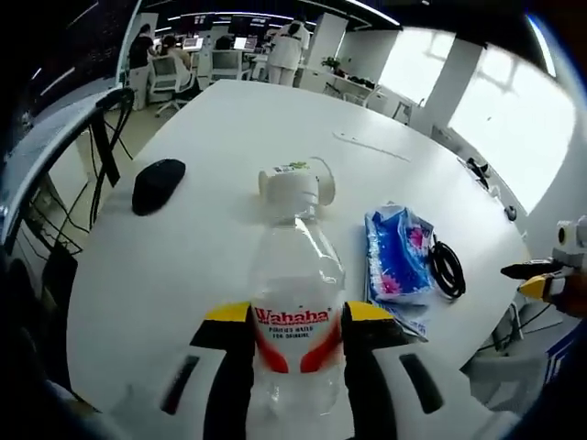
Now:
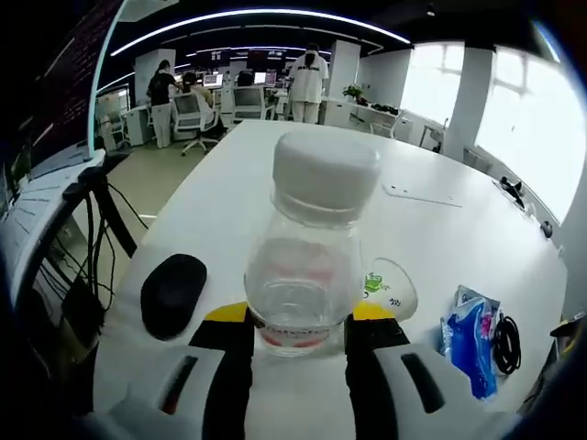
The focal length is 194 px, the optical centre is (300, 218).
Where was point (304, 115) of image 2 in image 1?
[279, 80]
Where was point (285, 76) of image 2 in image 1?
[266, 42]
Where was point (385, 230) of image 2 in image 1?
[327, 157]
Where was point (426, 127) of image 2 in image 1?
[400, 103]
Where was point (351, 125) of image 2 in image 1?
[326, 92]
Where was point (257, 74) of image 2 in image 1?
[237, 39]
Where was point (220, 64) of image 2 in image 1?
[202, 28]
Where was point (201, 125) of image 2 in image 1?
[176, 86]
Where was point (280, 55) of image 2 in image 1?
[263, 22]
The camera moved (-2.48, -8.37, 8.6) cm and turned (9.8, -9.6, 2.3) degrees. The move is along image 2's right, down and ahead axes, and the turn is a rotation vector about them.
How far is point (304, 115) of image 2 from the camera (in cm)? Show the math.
Match in image 1: (279, 80)
Lens distortion: too large to triangulate
Estimated depth ≈ 252.2 cm
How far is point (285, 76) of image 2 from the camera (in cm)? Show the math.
Match in image 1: (266, 42)
Lens distortion: too large to triangulate
Estimated depth ≈ 252.7 cm
